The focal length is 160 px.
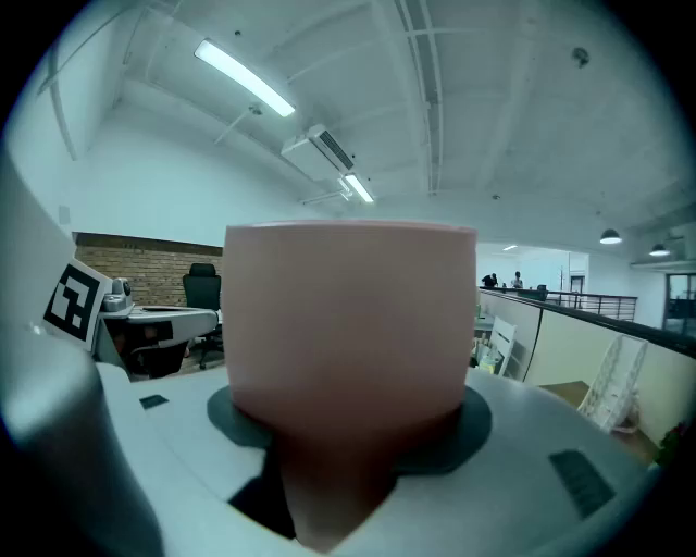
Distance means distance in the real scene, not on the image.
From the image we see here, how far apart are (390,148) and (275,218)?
2636 mm

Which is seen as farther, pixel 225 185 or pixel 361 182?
pixel 361 182

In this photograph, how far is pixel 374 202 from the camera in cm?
458.6

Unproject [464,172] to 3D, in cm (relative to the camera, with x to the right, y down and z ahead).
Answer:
(252.0, -224.8, 279.6)

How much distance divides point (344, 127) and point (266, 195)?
190.5cm

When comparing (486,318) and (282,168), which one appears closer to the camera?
(486,318)

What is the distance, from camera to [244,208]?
8.364ft

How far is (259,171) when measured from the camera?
102.64 inches

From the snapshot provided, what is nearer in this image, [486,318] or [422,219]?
[486,318]

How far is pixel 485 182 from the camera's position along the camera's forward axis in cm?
288.6

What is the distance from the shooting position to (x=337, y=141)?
6.091 feet

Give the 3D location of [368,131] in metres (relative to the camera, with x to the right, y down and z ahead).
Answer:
(0.304, -2.310, 2.122)

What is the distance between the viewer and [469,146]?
2049 mm

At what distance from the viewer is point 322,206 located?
447.3 centimetres

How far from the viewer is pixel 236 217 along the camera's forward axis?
2.46 m

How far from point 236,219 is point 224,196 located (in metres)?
0.44

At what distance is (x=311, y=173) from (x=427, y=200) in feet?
10.16
